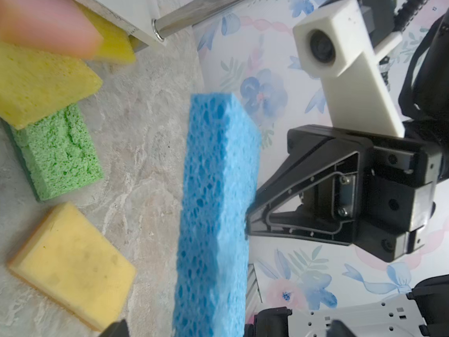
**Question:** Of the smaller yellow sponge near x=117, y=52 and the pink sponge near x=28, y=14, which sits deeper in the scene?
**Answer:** The smaller yellow sponge

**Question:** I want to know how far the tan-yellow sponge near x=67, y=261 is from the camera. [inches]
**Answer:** 9.5 inches

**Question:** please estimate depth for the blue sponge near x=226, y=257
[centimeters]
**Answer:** 12.1 centimeters

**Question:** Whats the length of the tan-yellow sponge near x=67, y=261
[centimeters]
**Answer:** 11.6 centimeters

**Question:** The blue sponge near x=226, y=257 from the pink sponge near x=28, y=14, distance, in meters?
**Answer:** 0.255 meters

